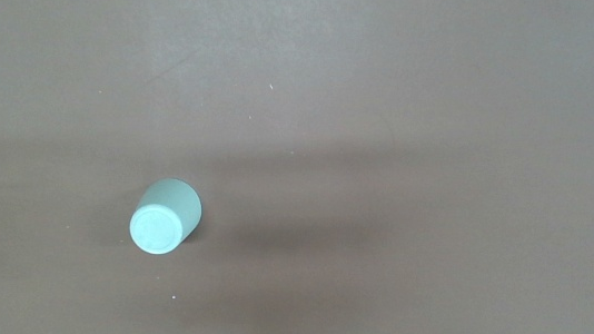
The true width of the light blue cup at (x=167, y=216) is 63 mm.
The distance between the lens and the light blue cup at (x=167, y=216) is 446 mm.
